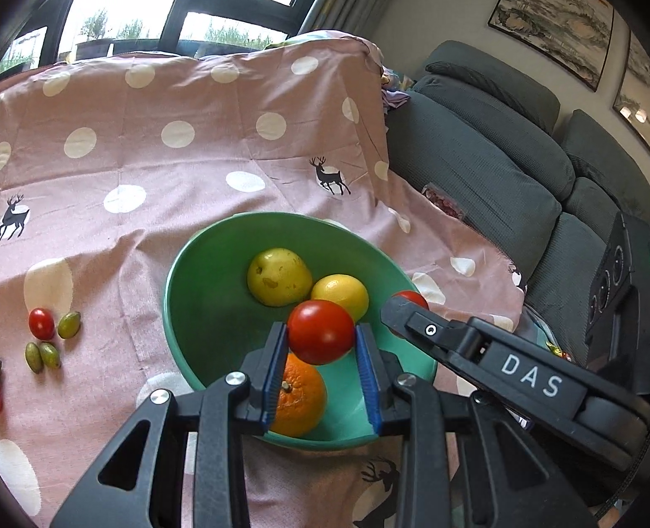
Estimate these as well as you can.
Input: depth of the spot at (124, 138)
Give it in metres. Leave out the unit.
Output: 0.306
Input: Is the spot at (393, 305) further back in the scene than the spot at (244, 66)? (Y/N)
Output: N.
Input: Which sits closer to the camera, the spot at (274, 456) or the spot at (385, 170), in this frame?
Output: spot at (274, 456)
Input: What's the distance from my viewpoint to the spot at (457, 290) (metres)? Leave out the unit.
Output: 0.427
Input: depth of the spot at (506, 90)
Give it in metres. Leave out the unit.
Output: 0.579
